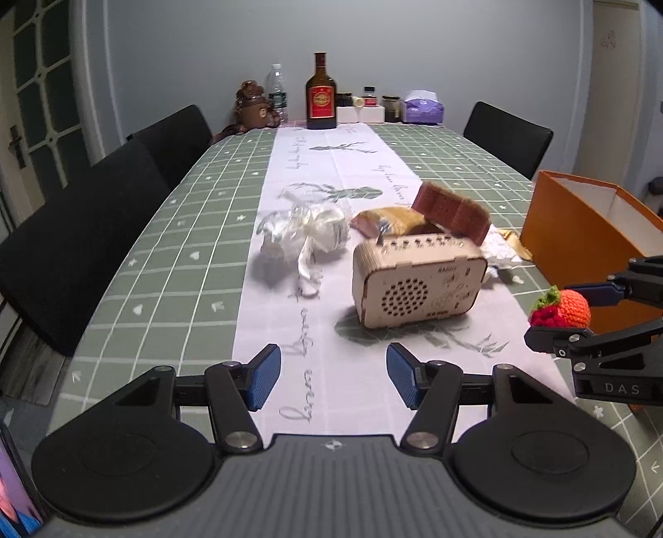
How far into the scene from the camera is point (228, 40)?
31.17 inches

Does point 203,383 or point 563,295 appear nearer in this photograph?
point 203,383

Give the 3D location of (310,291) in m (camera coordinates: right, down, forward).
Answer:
(-0.024, 0.016, 0.323)

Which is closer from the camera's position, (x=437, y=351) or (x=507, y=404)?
(x=507, y=404)

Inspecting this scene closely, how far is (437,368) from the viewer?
0.10 metres

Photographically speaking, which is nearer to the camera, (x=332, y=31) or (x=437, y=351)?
(x=437, y=351)

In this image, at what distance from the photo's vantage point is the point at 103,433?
0.05m

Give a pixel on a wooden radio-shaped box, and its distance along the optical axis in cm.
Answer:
(414,282), 24.9 cm

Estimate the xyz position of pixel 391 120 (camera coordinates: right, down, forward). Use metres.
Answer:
(0.209, -0.560, 0.998)

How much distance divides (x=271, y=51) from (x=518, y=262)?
102.0 centimetres

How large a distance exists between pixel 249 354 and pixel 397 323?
5.34 inches

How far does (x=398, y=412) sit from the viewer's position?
8.49 inches

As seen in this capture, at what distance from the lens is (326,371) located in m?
0.25

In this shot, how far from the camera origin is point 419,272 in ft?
0.80

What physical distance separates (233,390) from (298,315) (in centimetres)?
21.4

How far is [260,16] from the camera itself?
752 millimetres

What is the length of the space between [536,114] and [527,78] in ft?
0.59

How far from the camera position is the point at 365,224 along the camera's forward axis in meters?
0.40
